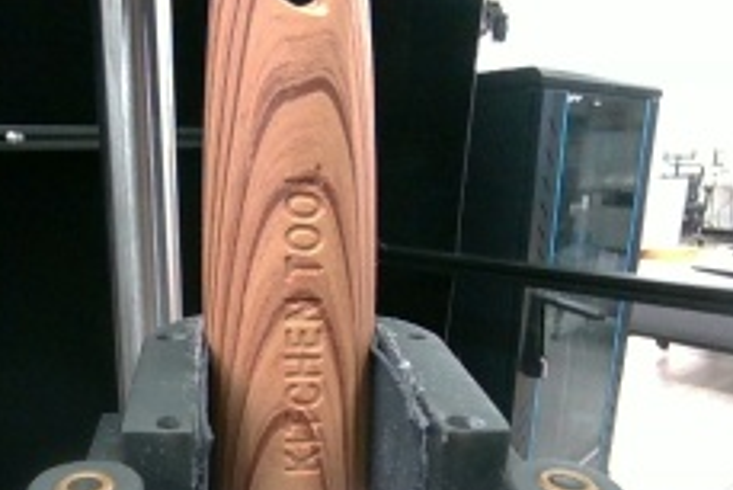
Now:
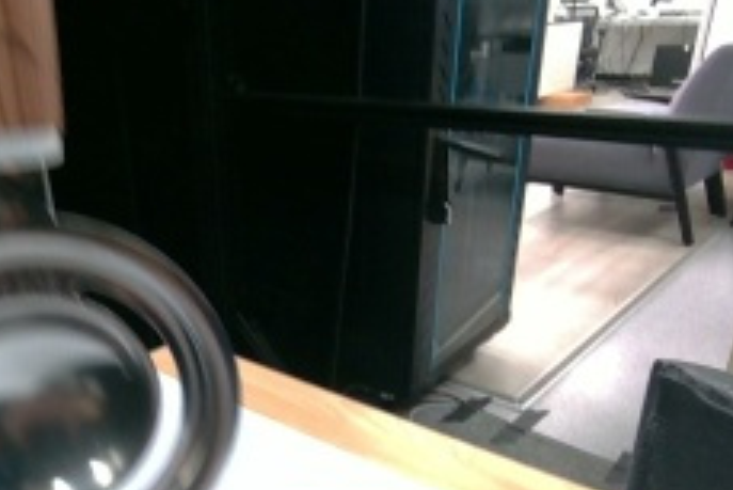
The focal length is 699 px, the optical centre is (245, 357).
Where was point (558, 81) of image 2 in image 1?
[662, 235]
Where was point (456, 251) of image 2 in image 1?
[551, 403]
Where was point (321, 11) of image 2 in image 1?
[424, 171]
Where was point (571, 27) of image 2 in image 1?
[675, 183]
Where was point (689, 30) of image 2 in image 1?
out of view
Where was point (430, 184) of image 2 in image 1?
[525, 337]
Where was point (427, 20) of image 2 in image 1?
[527, 184]
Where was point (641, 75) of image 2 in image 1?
out of view
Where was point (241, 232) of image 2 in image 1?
hidden
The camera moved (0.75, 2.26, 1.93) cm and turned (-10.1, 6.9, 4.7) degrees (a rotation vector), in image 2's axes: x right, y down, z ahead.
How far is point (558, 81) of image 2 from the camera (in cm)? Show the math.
In image 1: (662, 235)
Lens distortion: small
With the camera's turn undone = (662, 235) rotated by (10.1, -6.9, -4.7) degrees = (556, 84)
Parallax in y = 84 - 81 = 3 px, too small to triangulate
Depth by eye: about 452.2 cm
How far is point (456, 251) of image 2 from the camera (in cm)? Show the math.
In image 1: (551, 403)
Lens distortion: small
With the camera's turn undone = (551, 403) rotated by (10.1, -6.9, -4.7) degrees = (455, 259)
Parallax in y = 259 - 251 = 8 px, too small to triangulate
Depth by eye: about 177.4 cm
